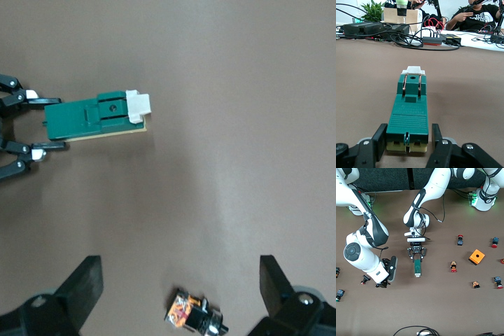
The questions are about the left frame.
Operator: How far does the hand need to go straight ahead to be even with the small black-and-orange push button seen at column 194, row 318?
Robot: Roughly 147 millimeters ahead of the tips.
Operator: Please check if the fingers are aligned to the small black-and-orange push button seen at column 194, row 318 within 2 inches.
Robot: no
